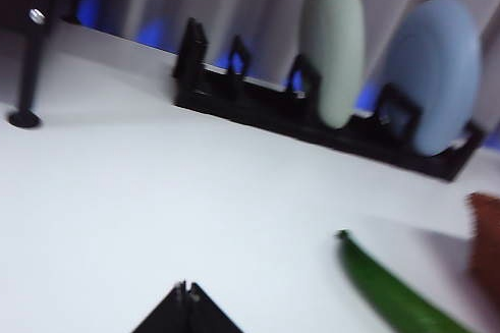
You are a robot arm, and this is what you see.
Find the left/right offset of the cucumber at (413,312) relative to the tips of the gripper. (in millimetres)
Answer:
My estimate is 157 millimetres to the right.
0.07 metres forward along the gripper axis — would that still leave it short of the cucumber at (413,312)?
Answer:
Yep
